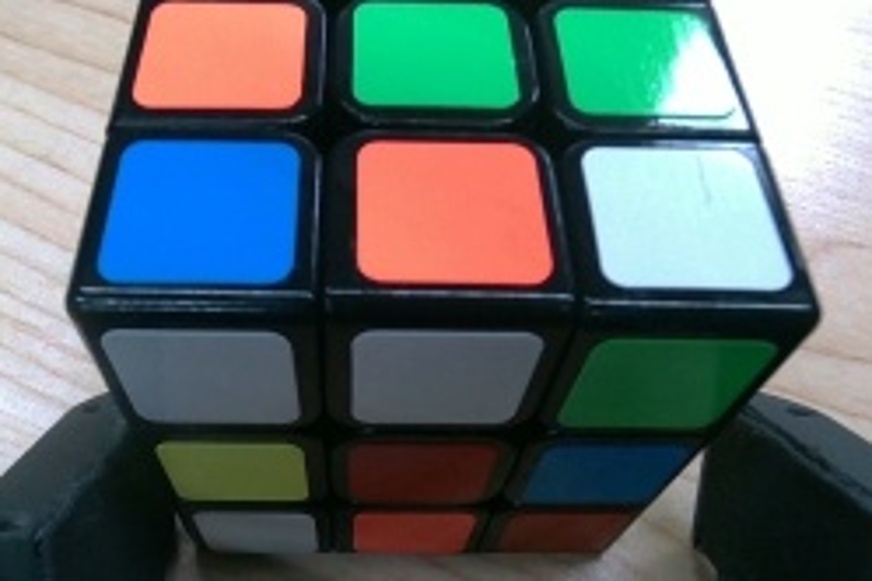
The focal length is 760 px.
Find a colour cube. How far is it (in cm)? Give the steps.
Location: (439, 295)
Edge pixels: (78, 258), (800, 258)
Size in the image = 800 − 78 = 722 px
True size ≈ 4.9 cm
Depth = focal length × true size / size in the image = 760 × 4.9 / 722 = 5.2 cm
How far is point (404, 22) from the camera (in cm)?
6.2
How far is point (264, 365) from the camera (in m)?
0.055
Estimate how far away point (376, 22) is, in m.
0.062
